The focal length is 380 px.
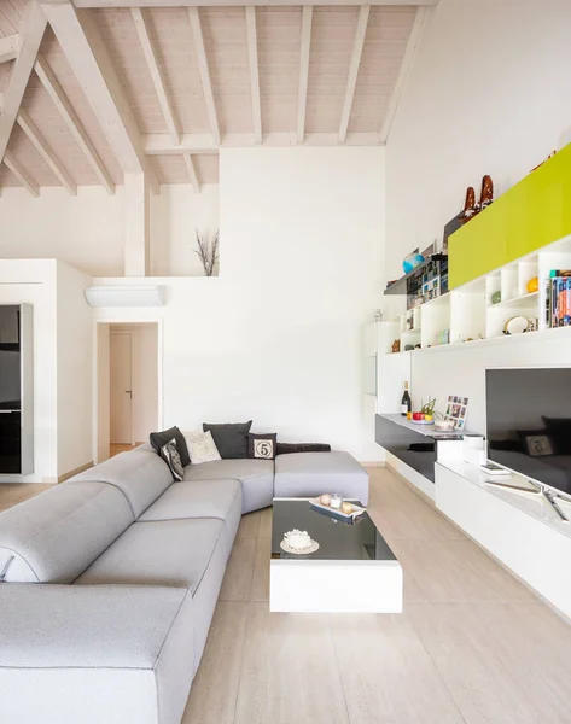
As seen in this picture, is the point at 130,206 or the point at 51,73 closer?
the point at 51,73

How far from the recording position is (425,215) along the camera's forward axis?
377 centimetres

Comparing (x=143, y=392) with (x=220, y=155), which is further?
(x=143, y=392)

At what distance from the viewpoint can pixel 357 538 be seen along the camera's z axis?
208 cm

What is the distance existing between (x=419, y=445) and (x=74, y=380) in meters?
3.96

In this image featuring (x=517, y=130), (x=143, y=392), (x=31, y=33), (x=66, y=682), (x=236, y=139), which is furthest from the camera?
(x=143, y=392)

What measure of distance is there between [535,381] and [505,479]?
608mm

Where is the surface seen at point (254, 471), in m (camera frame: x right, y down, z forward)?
(-0.28, 0.96, 3.33)

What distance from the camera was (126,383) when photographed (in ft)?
21.3

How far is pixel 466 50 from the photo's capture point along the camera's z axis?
3.01 metres

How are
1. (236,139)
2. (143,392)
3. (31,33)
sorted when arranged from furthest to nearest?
(143,392) > (236,139) > (31,33)

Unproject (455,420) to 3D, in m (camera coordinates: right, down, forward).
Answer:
(1.36, 0.47, 3.02)

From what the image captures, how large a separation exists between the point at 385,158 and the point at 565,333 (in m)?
4.23

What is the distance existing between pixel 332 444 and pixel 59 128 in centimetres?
548

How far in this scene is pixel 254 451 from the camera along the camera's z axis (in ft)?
12.8

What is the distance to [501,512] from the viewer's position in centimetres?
186

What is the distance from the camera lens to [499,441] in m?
2.26

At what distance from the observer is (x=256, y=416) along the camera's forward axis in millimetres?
5023

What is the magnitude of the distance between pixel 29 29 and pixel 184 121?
172cm

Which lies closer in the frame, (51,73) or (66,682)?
(66,682)

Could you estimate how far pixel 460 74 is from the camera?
3.10 meters

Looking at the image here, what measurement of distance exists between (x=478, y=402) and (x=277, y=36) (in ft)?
13.9

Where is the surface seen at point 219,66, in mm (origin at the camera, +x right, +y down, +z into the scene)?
(-755, -3356, 4305)
